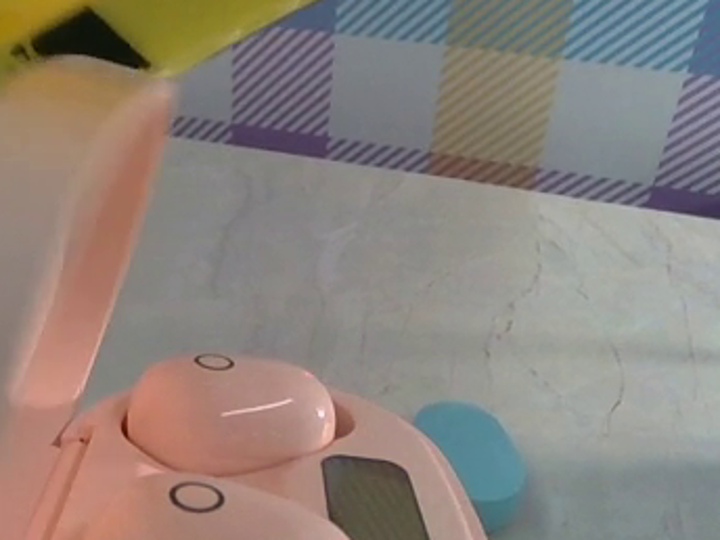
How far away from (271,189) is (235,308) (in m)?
0.15

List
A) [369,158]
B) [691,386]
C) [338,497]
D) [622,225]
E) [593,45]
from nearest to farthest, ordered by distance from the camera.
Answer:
[338,497]
[691,386]
[622,225]
[593,45]
[369,158]

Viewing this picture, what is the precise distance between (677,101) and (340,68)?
256 mm

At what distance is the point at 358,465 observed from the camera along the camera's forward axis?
0.07 meters

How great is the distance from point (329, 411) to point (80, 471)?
26mm

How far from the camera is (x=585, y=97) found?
659 millimetres

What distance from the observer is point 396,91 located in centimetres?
68.9

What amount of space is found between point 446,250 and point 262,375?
1.499ft

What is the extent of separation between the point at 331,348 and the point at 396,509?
368mm

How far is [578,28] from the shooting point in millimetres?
636

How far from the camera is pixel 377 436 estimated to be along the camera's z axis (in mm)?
81

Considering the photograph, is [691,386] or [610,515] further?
[691,386]

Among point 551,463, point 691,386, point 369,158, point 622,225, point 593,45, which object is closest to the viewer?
point 551,463

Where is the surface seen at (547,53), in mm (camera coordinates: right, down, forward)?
(139, -162, 650)

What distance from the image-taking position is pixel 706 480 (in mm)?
378

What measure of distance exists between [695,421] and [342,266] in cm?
21.0

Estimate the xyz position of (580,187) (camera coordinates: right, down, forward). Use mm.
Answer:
(175, -65, 692)

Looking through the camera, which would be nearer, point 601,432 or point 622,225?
point 601,432

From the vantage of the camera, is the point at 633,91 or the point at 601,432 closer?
the point at 601,432

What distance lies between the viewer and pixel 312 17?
67.5 cm

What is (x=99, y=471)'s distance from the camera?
70 mm

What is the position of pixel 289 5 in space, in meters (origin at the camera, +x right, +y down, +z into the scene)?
(-0.011, -0.040, 0.125)

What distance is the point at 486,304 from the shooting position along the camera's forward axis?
486 mm
